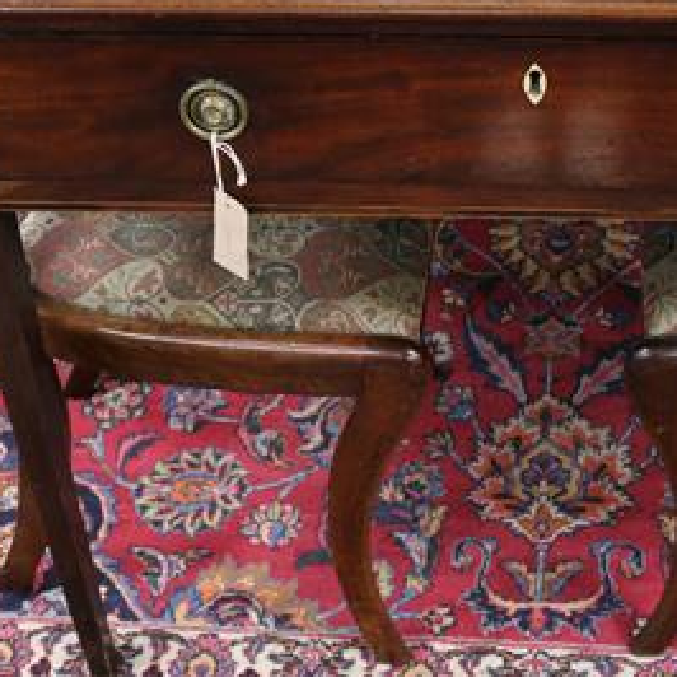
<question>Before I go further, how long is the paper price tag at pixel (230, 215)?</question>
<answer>It's 0.3ft long.</answer>
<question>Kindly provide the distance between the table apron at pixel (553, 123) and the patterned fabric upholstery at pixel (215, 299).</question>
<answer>That's roughly 1.2ft.</answer>
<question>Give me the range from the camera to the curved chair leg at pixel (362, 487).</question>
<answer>Maybe 5.3ft.</answer>
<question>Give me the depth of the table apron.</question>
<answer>That's 4.5ft.</answer>
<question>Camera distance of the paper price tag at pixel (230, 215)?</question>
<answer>Close to 4.6ft.</answer>
